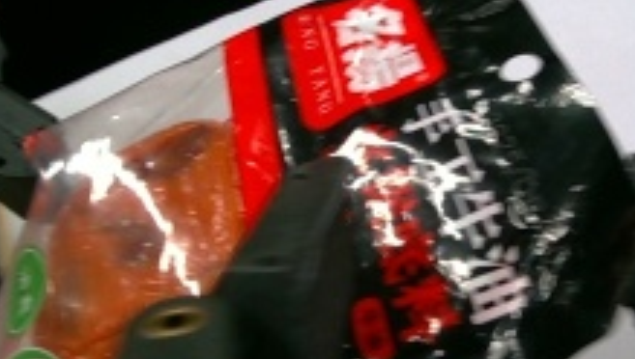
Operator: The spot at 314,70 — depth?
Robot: Roughly 13.9 centimetres.
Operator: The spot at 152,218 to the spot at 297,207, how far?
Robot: Roughly 5.8 centimetres.
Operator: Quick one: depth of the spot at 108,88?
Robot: Roughly 46.3 centimetres.
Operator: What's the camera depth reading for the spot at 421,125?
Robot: Roughly 10.7 centimetres.
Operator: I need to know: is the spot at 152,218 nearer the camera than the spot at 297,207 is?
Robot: Nope.
